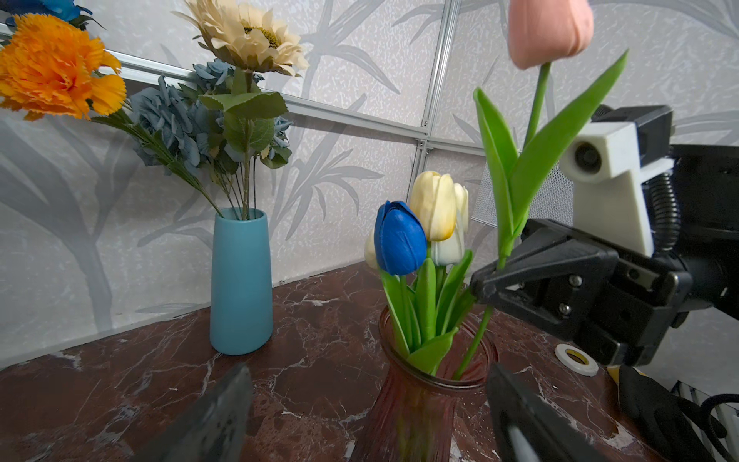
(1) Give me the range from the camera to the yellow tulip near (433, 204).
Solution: 16.5 cm
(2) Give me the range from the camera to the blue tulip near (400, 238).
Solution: 15.1 cm
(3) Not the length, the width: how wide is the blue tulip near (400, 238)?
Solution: 3.2 cm
